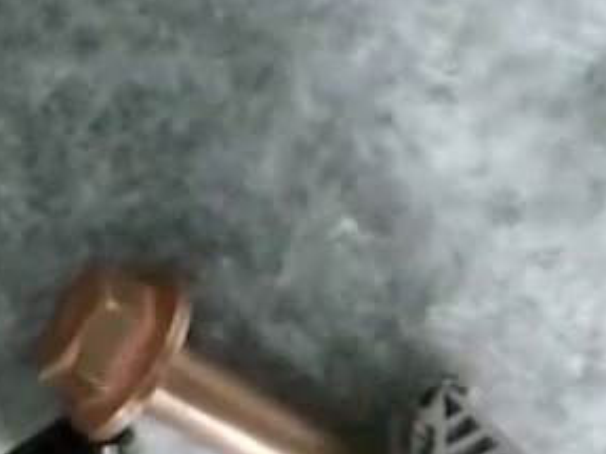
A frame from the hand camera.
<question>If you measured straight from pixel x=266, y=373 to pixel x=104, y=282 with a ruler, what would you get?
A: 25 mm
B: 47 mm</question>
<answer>A</answer>
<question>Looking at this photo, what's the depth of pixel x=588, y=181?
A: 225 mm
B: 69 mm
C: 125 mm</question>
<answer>C</answer>
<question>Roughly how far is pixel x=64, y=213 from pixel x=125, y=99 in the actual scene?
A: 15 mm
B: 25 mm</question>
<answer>A</answer>
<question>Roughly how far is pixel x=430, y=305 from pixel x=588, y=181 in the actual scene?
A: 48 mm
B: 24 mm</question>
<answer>B</answer>
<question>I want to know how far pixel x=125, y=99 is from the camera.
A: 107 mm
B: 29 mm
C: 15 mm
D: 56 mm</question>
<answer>A</answer>
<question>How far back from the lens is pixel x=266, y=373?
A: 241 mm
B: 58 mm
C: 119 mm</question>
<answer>C</answer>
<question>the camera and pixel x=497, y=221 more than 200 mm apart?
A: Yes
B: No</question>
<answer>B</answer>
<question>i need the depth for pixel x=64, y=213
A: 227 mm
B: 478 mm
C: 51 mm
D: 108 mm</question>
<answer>D</answer>
